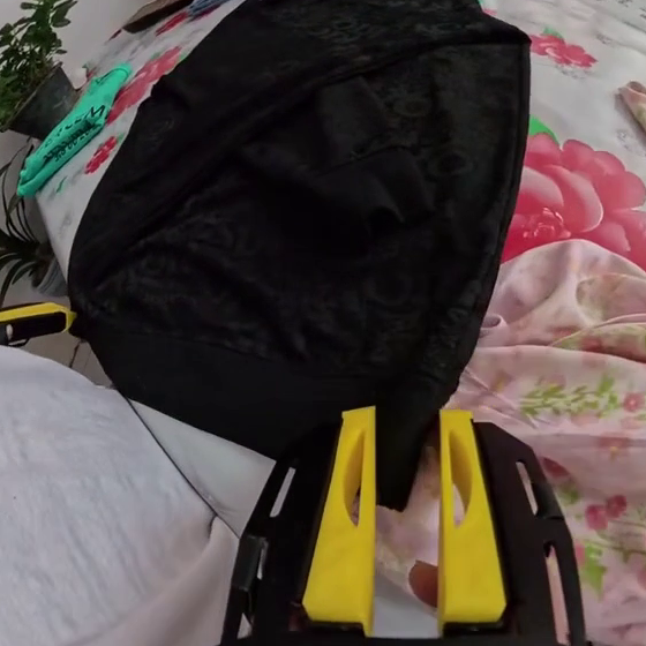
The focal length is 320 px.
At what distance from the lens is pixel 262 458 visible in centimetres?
27.4

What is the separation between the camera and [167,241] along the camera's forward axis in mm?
366

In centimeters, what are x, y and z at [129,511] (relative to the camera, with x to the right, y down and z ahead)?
(-19.4, 15.9, 24.7)

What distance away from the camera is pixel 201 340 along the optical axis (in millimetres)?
314

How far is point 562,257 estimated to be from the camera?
195mm

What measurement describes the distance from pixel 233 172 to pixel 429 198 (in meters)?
0.231

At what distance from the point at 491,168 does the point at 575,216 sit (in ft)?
0.274

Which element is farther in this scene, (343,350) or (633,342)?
(343,350)

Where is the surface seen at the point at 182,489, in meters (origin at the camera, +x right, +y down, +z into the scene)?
(-0.157, 0.163, 0.300)

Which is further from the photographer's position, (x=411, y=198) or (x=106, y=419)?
(x=106, y=419)

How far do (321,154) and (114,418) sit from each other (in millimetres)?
360

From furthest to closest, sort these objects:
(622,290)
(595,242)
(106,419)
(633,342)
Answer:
(106,419) → (595,242) → (622,290) → (633,342)

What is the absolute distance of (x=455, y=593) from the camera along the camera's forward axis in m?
0.044

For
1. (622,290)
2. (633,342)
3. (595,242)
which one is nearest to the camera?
(633,342)

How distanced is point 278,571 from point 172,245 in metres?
0.373

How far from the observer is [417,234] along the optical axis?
0.258 meters

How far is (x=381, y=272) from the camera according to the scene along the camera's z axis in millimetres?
263

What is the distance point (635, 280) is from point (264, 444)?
32.4cm

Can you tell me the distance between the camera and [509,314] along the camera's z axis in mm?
196

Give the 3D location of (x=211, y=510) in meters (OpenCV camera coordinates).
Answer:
(-0.125, 0.184, 0.292)

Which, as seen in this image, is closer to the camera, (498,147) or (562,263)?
(562,263)

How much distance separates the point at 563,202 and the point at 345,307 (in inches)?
8.58

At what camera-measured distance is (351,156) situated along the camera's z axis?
303 mm
